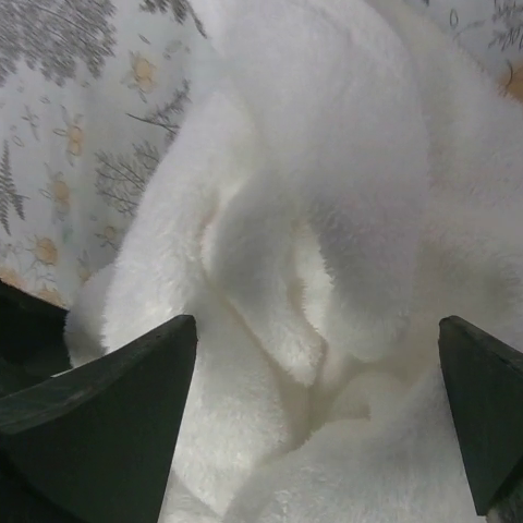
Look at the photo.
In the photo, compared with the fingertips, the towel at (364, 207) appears higher.
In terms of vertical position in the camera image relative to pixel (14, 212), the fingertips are further down.
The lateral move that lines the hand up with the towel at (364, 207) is 1.4cm right.
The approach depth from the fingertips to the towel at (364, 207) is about 2.3cm.
